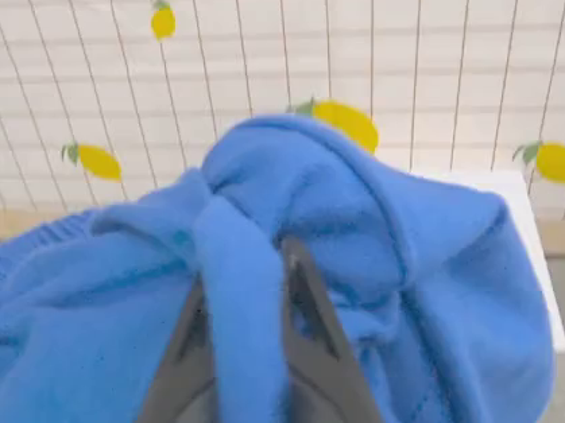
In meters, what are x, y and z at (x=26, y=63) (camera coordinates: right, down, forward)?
(-0.319, -0.185, 0.803)

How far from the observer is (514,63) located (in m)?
0.748

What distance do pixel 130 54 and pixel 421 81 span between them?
1.118ft

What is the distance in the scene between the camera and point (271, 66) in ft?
2.546

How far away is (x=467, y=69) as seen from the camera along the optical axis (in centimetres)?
75.7

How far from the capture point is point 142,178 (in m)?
0.891

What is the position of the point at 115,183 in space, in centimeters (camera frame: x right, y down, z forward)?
(-23.3, -4.0, 90.7)

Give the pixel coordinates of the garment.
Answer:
(395,291)

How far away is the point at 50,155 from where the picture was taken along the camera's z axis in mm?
890

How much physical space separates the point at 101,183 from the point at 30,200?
123 mm

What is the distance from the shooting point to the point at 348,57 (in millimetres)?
759

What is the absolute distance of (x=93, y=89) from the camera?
0.817m

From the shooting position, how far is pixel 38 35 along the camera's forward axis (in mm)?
776
